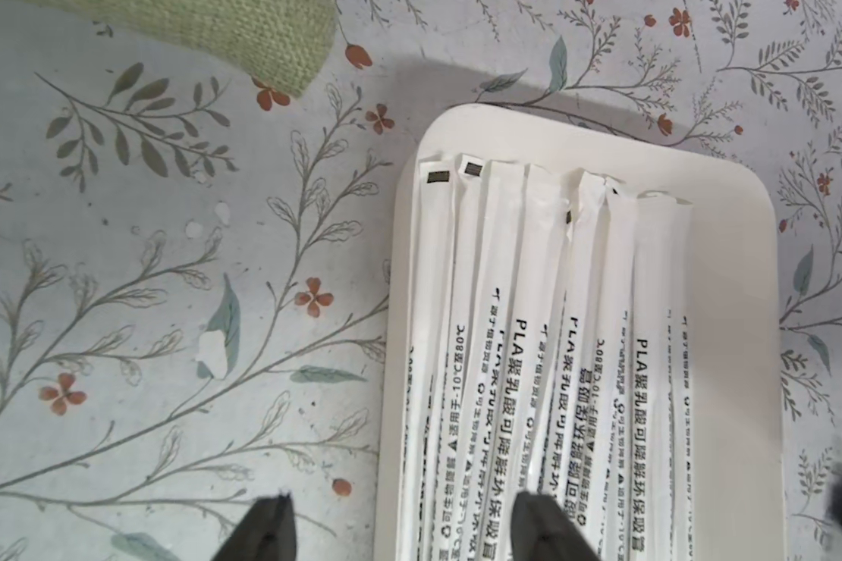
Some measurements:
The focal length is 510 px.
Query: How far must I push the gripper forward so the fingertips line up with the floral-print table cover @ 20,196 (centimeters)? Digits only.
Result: 8.9
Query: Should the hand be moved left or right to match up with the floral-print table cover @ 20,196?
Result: left
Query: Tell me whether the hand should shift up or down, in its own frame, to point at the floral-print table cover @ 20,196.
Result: up
